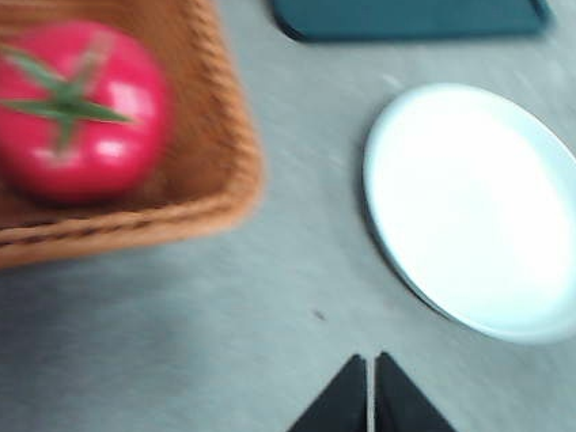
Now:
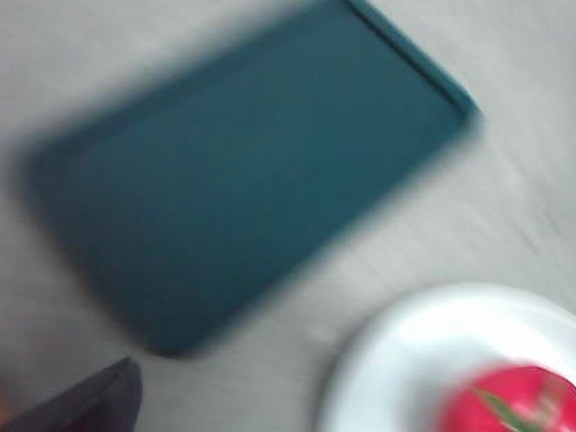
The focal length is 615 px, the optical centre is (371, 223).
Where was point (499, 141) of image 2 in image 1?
[557, 50]
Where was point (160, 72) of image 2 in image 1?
out of view
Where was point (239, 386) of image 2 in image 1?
[329, 77]
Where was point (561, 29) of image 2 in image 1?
out of view
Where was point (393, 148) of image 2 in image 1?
[485, 9]
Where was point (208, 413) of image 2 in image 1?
[302, 79]
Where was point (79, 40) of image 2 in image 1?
out of view
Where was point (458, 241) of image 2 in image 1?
[507, 87]
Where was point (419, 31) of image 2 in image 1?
out of view
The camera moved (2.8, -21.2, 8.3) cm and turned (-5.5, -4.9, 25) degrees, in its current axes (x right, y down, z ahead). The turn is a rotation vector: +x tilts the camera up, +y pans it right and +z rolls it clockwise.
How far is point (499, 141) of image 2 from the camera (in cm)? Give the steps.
In image 1: (557, 50)
Lens distortion: small
Without the rotation = (557, 50) rotated by (5.5, 4.9, -25) degrees = (512, -98)
Parallax in y = -98 - 141 = -239 px
Pixels from centre = -98 - 223 = -321 px
Depth = (focal length * move down - pixels from centre * move ahead) / parallax = (615 * (-21.2) - (-321) * 8.3) / (-239) = (-13038 - (-2664.3)) / (-239) = -10373.7 / (-239) = 43.4 cm
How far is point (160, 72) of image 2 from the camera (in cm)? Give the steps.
In image 1: out of view, so can't triangulate
Estimated depth ~ 41.4 cm
